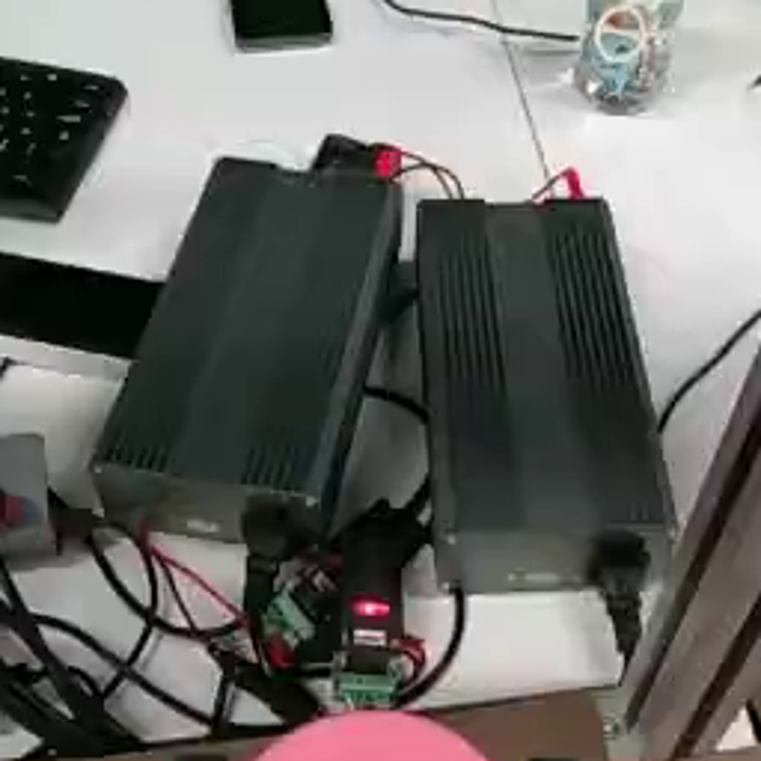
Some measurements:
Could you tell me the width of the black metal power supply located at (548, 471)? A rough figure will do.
12 centimetres
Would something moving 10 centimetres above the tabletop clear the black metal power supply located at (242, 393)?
yes
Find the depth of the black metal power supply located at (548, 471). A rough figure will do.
59 centimetres
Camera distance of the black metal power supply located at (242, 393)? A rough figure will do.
61 centimetres
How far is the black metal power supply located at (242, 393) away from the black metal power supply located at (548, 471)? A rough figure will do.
17 centimetres
